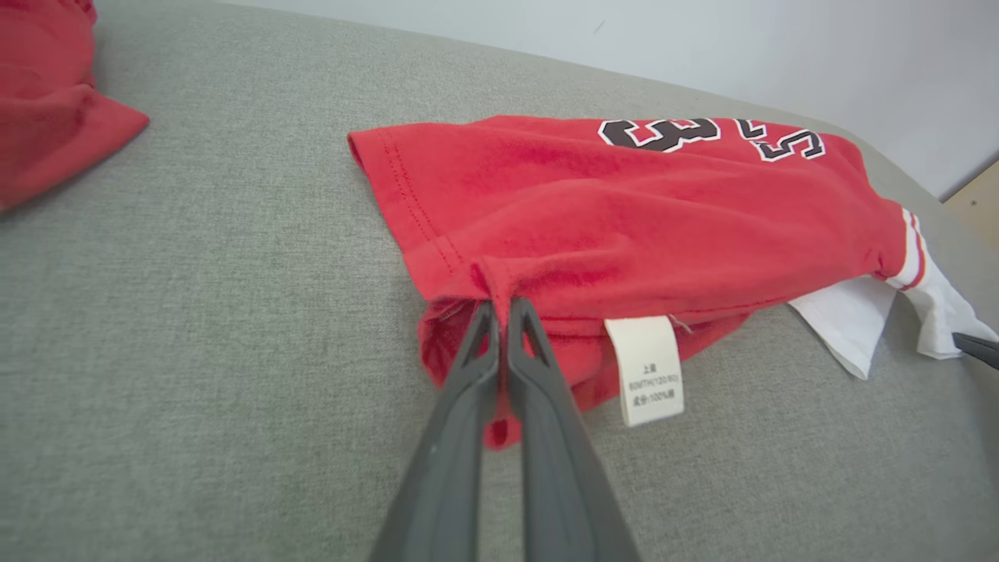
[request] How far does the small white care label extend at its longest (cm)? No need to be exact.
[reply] It's about 3 centimeters long.
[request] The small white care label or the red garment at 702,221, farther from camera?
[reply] That would be the red garment.
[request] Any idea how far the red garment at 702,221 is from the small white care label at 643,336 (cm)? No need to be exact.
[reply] It's about 8 centimeters.
